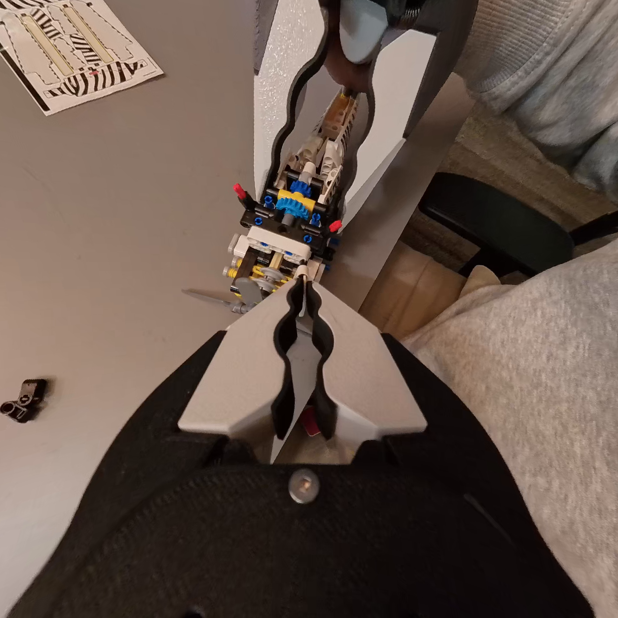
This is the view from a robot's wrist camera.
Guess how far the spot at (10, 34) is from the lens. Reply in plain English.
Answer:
The depth is 224mm.
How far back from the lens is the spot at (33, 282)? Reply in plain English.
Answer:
Estimated at 178mm.
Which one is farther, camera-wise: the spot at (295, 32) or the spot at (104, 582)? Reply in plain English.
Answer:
Farther: the spot at (295, 32)
